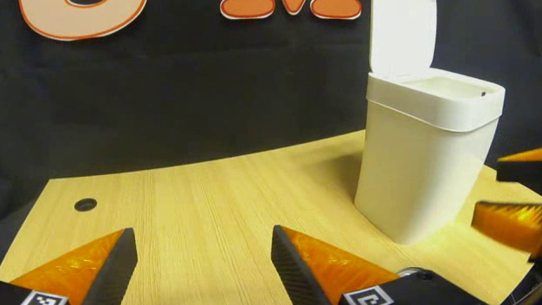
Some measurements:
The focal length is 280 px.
**Estimate the camera's range to the white garbage bin @ column 422, row 158.**
About 0.365 m.

**Estimate the distance from the camera to the point at column 105, row 101.**
About 0.484 m.

**Report the depth value at the wooden worktop @ column 202, row 203.**
About 0.551 m.

